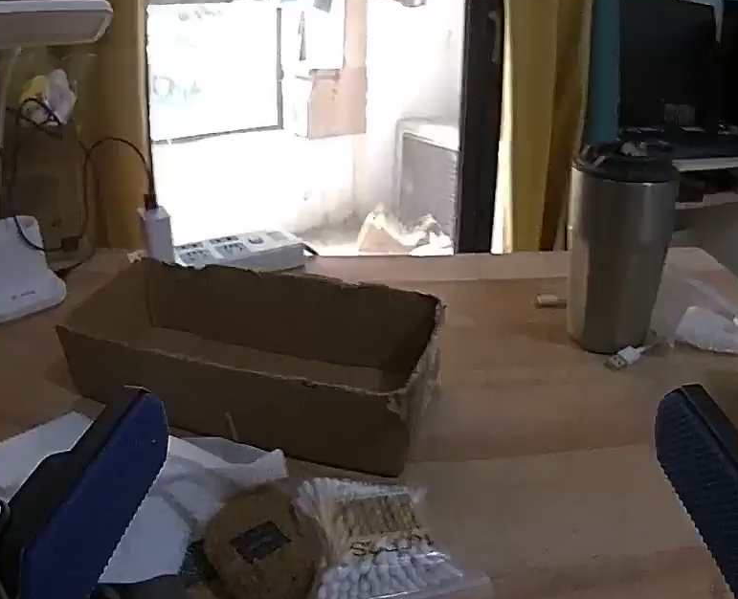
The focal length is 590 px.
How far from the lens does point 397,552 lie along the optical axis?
252 mm

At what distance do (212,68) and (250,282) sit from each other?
184.8 centimetres

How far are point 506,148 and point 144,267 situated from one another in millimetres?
796

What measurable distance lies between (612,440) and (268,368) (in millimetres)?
258

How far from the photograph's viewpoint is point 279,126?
2223 mm

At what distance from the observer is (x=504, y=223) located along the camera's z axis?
1.15 m

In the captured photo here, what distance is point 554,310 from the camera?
54.2 centimetres

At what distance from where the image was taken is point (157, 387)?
14.49 inches

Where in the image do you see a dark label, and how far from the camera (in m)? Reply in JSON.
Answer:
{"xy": [260, 542], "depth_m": 0.267}

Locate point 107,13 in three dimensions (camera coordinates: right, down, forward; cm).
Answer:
(-22.1, -22.6, 41.1)

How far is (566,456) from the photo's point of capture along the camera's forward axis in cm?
35.7

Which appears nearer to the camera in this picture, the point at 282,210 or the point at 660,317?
the point at 660,317

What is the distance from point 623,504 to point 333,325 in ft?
0.81

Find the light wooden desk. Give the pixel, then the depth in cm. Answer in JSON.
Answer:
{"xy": [564, 547], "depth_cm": 28.9}

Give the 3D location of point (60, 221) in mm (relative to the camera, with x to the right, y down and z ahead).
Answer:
(-361, -80, 620)

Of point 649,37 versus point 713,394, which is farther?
point 649,37

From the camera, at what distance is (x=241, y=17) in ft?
6.29

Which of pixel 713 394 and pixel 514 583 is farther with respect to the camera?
pixel 713 394

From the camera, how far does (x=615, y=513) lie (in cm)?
30.7

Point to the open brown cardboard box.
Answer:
[248,366]
